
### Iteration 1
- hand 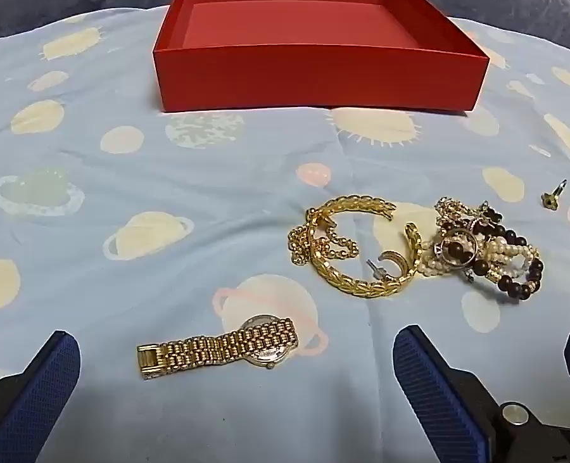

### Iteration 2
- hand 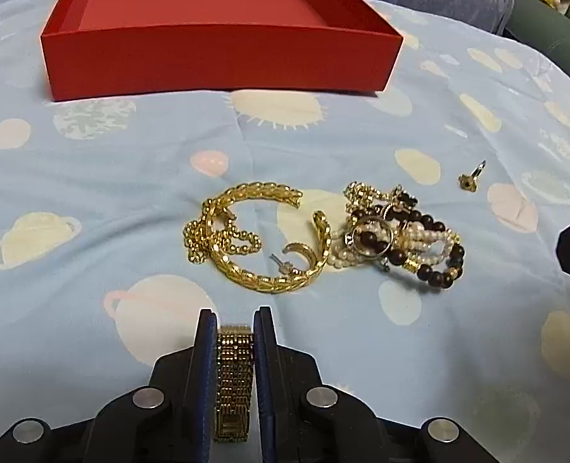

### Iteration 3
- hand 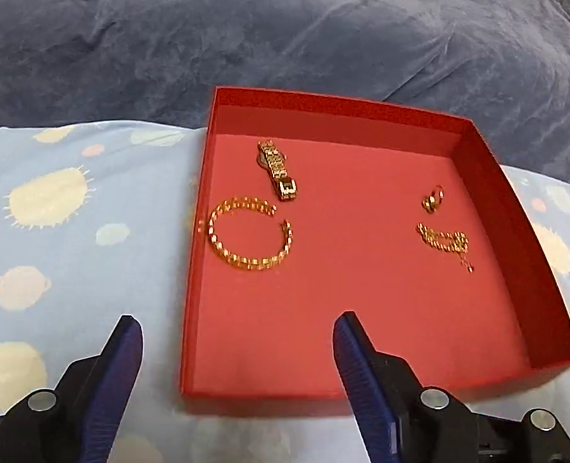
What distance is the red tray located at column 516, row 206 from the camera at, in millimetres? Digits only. 270
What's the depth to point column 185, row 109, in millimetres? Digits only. 718
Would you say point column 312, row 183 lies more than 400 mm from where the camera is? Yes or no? no
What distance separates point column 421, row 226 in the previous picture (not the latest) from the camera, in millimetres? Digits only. 202
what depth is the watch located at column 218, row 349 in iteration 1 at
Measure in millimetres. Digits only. 155
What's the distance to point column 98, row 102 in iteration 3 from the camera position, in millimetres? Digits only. 688
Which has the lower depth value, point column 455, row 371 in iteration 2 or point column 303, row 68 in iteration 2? point column 455, row 371 in iteration 2
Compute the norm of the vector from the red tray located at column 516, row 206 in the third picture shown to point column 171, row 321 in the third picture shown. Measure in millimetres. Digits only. 264
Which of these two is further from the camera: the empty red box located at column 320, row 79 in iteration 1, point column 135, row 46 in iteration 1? point column 135, row 46 in iteration 1
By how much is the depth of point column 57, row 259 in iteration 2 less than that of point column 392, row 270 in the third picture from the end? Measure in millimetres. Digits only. 40
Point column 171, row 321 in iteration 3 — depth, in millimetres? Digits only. 219
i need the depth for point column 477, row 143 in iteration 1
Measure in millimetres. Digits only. 262
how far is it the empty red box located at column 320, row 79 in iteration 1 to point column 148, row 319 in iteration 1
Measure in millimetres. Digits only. 186
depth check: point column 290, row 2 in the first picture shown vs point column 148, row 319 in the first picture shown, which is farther point column 290, row 2 in the first picture shown
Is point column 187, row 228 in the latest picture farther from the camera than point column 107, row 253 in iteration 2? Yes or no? yes
